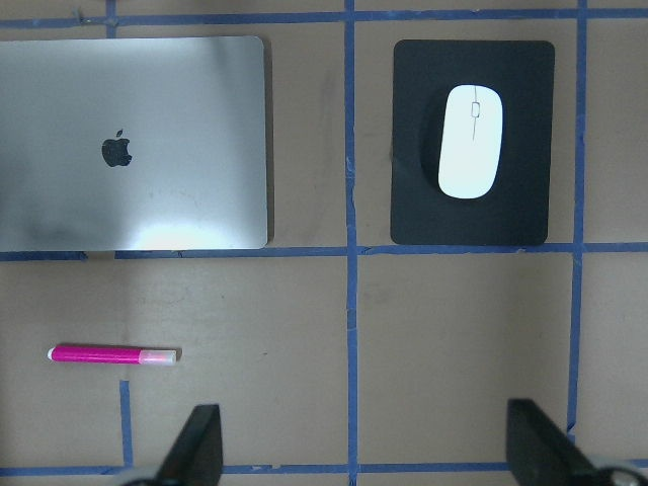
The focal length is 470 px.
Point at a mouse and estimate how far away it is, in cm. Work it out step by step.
Position in the image: (471, 140)
Opposite edges: (464, 197), (478, 86)
Size in pixels = sqrt((478 - 464)**2 + (197 - 86)**2) = 112 px
Real size ~ 11.1 cm
Depth = focal length * real size / size in pixels = 470 * 11.1 / 112 = 46.6 cm
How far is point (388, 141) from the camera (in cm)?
49.1
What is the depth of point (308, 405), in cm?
51.4
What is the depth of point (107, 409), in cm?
51.5
